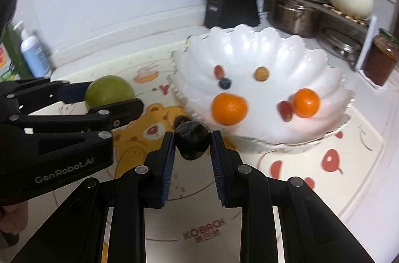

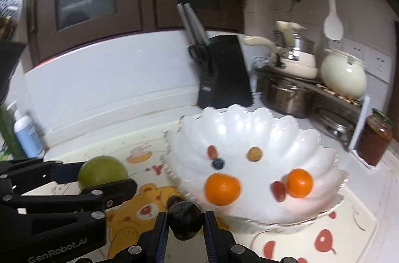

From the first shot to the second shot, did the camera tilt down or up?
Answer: up
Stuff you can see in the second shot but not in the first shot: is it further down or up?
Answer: up
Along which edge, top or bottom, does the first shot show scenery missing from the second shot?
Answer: bottom
